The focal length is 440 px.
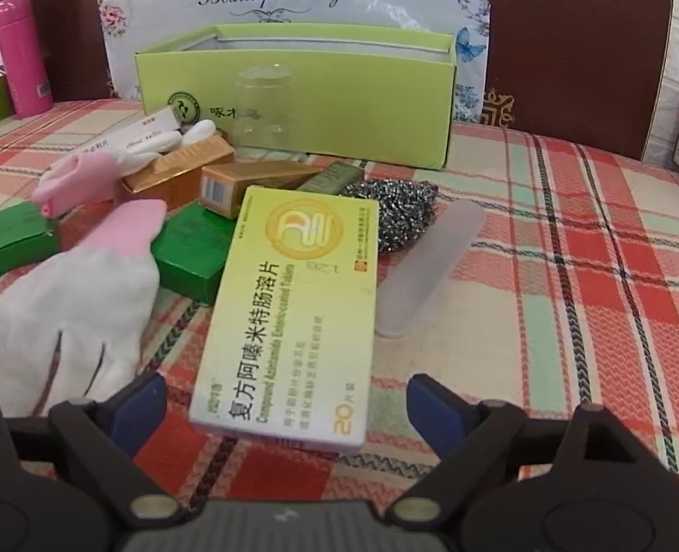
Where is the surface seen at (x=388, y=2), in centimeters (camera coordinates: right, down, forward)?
(5.9, -28.5, 40.5)

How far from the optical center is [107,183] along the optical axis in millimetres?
249

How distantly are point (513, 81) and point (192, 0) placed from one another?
1.240 ft

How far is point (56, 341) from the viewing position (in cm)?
17.3

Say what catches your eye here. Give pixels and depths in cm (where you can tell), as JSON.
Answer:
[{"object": "clear cup", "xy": [263, 103]}, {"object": "yellow medicine carton", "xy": [292, 316], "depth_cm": 18.0}]

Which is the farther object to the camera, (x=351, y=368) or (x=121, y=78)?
(x=121, y=78)

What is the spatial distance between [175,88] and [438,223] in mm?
254

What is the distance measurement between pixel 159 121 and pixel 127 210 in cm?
10.1

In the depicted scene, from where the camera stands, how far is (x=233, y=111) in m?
0.359

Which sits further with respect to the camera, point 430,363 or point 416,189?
point 416,189

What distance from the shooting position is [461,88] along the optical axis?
0.446m

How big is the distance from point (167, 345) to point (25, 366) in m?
0.070

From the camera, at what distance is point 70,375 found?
165mm

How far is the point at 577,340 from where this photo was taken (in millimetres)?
220

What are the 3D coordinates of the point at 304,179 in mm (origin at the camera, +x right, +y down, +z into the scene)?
(-22, -65, 294)

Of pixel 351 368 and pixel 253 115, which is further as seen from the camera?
pixel 253 115

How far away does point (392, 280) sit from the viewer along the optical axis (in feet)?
0.808

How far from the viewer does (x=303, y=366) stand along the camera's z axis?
0.169 m
